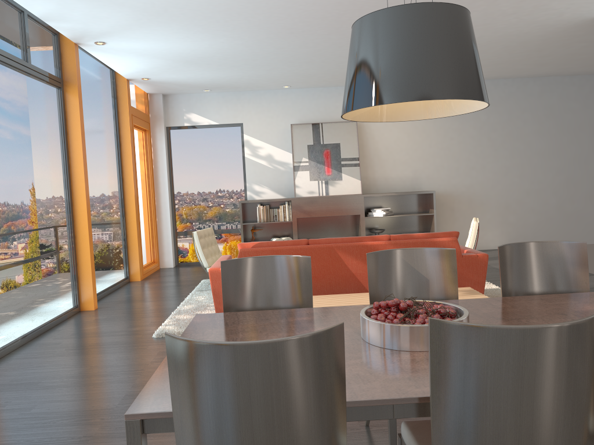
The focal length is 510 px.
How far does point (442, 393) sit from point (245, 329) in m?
1.12

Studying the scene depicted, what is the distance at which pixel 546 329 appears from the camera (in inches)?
48.6

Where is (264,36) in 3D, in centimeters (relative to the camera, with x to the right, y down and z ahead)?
(-38, -216, 609)

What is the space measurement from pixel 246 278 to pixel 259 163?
683cm

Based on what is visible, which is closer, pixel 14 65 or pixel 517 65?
pixel 14 65

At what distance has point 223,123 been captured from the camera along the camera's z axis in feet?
30.9

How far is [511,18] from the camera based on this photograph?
19.3 feet

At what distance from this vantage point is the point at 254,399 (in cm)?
125

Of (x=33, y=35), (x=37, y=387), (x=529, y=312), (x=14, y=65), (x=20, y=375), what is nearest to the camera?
(x=529, y=312)

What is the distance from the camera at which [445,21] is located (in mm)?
1785

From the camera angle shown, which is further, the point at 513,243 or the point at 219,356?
the point at 513,243

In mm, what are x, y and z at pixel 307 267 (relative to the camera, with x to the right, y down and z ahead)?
(54, 264, 2714)

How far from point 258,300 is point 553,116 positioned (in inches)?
342

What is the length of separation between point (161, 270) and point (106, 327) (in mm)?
3883

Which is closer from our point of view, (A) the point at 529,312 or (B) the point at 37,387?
(A) the point at 529,312

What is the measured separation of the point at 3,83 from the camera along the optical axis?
476cm

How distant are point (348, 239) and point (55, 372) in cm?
267

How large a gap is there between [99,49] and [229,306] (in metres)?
4.85

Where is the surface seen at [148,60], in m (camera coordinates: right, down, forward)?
(-2.00, -2.12, 6.92)

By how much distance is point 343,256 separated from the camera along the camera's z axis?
15.5 feet

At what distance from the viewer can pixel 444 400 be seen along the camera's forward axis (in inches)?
53.7

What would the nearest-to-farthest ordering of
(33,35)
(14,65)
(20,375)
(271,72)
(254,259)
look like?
(254,259)
(20,375)
(14,65)
(33,35)
(271,72)

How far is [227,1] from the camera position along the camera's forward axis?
4919 millimetres
